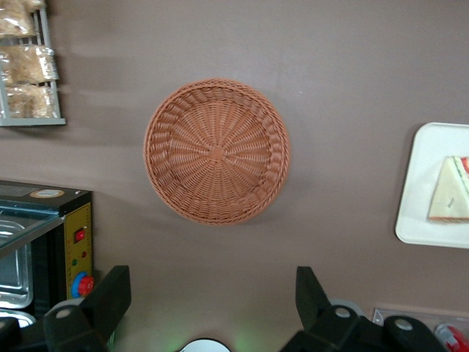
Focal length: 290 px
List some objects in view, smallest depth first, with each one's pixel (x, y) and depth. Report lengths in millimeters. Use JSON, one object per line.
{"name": "black yellow toaster oven", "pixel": [46, 256], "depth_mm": 549}
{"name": "plastic wrapped bread", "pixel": [32, 64], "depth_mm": 550}
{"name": "plastic wrapped bread", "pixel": [19, 102], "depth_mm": 558}
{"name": "plastic wrapped bread", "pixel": [42, 103], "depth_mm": 569}
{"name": "gray wire rack", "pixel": [42, 37], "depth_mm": 572}
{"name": "metal tray", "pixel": [16, 282], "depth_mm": 576}
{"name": "white square plate", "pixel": [434, 141], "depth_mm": 586}
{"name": "metal tray", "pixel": [24, 319], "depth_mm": 590}
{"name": "round wicker basket", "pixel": [216, 151], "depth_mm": 607}

